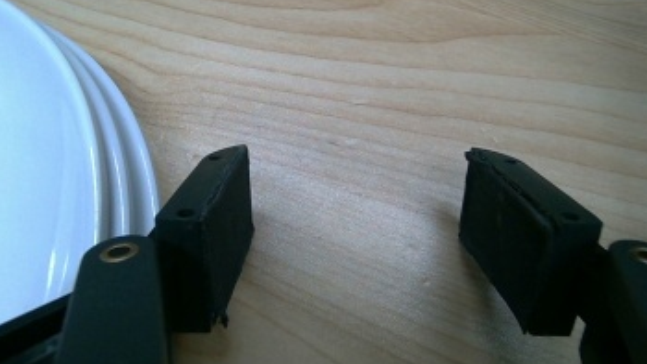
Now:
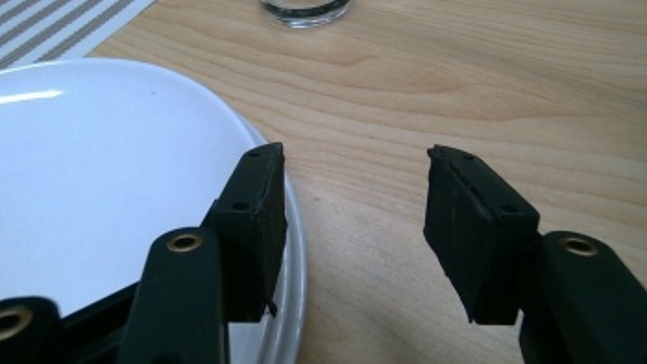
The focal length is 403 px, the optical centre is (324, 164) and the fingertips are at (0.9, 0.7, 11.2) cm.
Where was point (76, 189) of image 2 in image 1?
out of view
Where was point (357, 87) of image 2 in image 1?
[252, 5]
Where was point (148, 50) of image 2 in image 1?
out of view
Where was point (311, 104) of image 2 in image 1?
[190, 29]
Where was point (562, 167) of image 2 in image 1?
[508, 98]
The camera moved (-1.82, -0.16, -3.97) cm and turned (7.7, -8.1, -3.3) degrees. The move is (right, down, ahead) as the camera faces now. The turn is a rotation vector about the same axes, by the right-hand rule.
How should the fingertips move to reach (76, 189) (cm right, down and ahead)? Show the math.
Match in image 1: out of view, so can't triangulate
Depth by eye ~ 16.9 cm
Right of the camera = (x - centre x) * depth / focal length = (76 - 324) * 16.9 / 403 = -10.4 cm
Down from the camera = (y - centre y) * depth / focal length = (189 - 164) * 16.9 / 403 = 1.0 cm
From the fingertips = (right, down, depth) - fingertips = (-10.4, 1.0, 16.9) - (0.9, 0.7, 11.2) = (-11.3, 0.3, 5.7) cm
If I closed now, would that point be between the fingertips? no
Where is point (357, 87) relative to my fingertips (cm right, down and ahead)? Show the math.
Match in image 1: (252, 5)
Lens distortion: small
Corrected for the turn = (252, 5) rotated by (-7.7, 8.1, 3.3) degrees = (319, 64)
Parallax in x = 319 - 357 = -38 px
Pixels from centre = 319 - 324 = -5 px
Depth = (focal length * move right - pixels from centre * move ahead) / parallax = (403 * (-1.82) - (-5) * (-3.97)) / (-38) = (-733.46 - 19.85) / (-38) = -753.31 / (-38) = 19.8 cm
Right of the camera = (x - centre x) * depth / focal length = (357 - 324) * 19.8 / 403 = 1.6 cm
Down from the camera = (y - centre y) * depth / focal length = (87 - 164) * 19.8 / 403 = -3.8 cm
From the fingertips = (right, down, depth) - fingertips = (1.6, -3.8, 19.8) - (0.9, 0.7, 11.2) = (0.7, -4.5, 8.6) cm
If I closed now, would that point be between the fingertips? no
